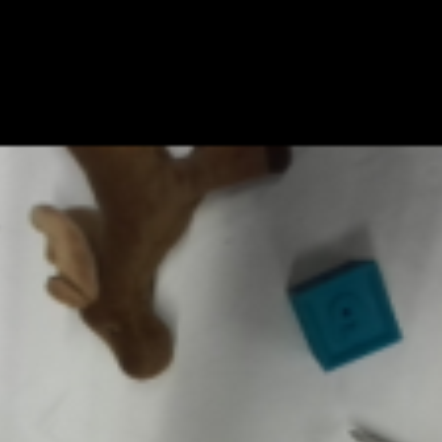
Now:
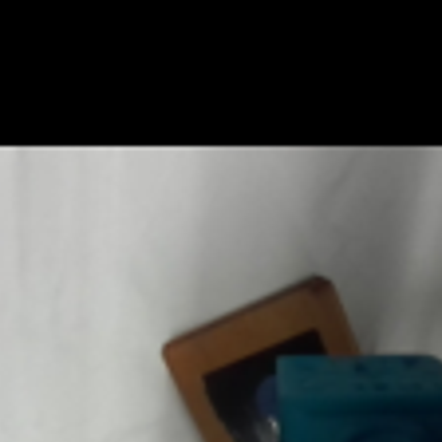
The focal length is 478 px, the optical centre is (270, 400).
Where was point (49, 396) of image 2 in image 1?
out of view
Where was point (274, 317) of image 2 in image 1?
out of view
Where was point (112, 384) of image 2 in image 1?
out of view
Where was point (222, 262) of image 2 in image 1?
out of view
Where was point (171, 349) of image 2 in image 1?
out of view
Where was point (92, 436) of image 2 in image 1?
out of view
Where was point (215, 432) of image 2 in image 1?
out of view
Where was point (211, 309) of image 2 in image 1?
out of view
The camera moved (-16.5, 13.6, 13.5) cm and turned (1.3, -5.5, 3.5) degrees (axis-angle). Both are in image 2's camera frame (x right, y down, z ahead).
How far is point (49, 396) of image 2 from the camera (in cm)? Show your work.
Same point in image 1: out of view, so can't triangulate
Estimated depth ~ 27.2 cm
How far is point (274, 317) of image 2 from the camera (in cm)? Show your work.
Same point in image 1: out of view, so can't triangulate
Estimated depth ~ 22.4 cm
